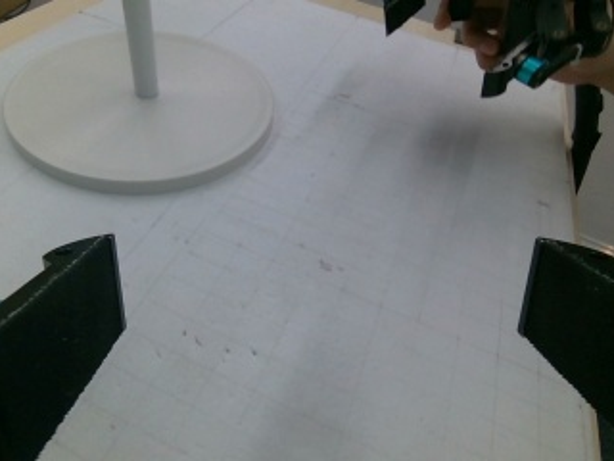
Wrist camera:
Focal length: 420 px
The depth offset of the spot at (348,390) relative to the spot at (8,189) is -4.1 centimeters.
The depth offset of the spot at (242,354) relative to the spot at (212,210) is -6.1 centimeters.
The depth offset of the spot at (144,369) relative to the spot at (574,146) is -21.8 centimeters.
